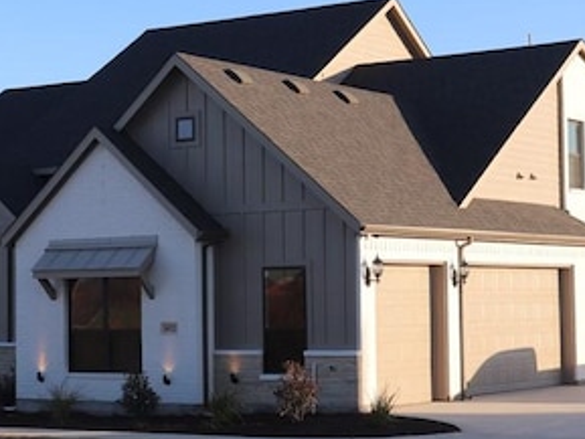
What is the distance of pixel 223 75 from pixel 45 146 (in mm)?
8780

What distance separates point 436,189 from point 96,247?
6.97m

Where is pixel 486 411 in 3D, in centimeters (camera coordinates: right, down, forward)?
(342, 338, 2557)

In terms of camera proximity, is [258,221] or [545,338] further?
[545,338]

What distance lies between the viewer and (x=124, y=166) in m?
27.2

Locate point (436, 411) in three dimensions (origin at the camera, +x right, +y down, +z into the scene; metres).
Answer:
(2.55, 3.41, 25.79)

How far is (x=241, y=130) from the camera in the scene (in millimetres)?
26832

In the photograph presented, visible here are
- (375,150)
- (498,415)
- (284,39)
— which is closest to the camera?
(498,415)

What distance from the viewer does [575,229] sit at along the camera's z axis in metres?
32.4

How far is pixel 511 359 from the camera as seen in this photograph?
30.2 meters

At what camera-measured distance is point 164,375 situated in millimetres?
26677

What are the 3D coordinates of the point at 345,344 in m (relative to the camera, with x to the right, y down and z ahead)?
(0.92, 2.19, 25.39)

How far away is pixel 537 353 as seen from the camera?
103 feet

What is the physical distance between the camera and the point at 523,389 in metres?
30.6

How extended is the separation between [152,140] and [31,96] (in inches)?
565

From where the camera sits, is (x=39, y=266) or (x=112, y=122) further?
(x=112, y=122)

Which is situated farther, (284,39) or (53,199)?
(284,39)

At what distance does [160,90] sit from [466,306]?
7310 millimetres

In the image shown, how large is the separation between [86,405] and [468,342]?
7.54 metres

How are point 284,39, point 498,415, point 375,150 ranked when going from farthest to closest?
point 284,39 → point 375,150 → point 498,415

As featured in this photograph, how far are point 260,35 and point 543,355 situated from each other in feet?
35.7

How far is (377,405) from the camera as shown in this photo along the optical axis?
23765 mm

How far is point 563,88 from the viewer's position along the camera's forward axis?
33651 mm
